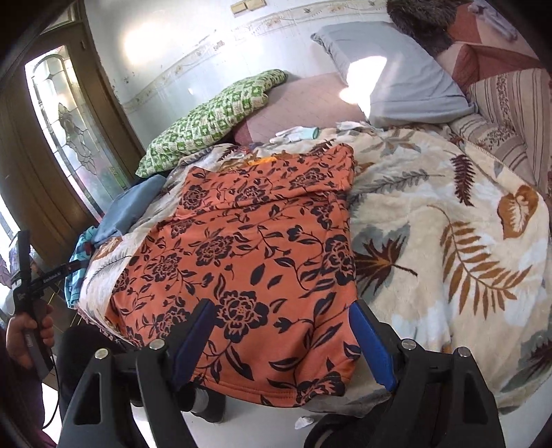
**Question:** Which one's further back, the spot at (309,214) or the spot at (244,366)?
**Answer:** The spot at (309,214)

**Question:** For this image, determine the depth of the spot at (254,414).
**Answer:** 487 mm

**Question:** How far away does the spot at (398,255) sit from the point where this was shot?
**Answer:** 236 mm

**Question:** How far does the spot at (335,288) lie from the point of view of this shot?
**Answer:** 217 mm

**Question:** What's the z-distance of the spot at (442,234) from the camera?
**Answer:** 210 mm

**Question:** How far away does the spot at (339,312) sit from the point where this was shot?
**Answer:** 201 mm

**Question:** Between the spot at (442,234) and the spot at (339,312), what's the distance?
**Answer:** 167 mm

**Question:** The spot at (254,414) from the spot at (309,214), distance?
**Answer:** 604 mm

